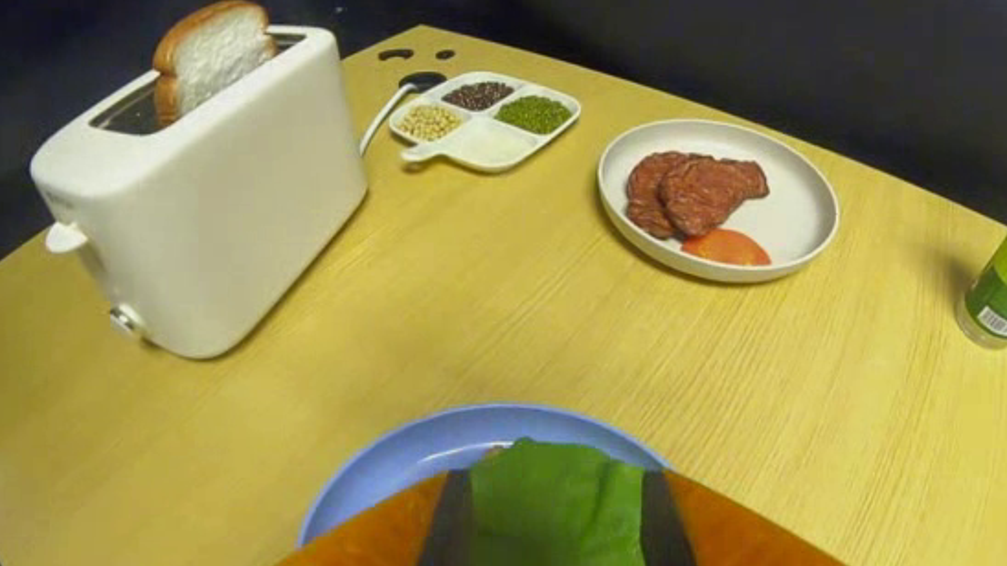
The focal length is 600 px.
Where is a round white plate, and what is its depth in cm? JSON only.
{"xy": [792, 221], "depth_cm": 47.8}
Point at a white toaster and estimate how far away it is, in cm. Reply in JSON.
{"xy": [204, 203], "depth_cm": 29.7}
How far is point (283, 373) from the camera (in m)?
0.348
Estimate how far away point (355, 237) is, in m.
0.444
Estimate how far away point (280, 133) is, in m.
0.342
